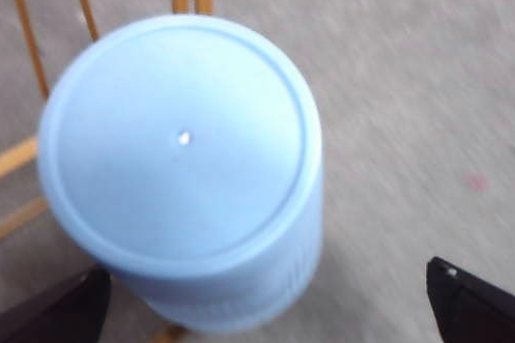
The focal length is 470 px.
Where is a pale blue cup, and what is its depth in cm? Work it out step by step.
Position in the image: (180, 138)
Endpoints: (39, 173), (321, 173)
Size in pixels = 321 − 39 = 282 px
Real size ≈ 6.0 cm
Distance from the camera = focal length × real size / size in pixels = 470 × 6.0 / 282 = 10.0 cm
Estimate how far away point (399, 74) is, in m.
0.314
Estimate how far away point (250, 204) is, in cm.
10.0
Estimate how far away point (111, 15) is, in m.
0.316
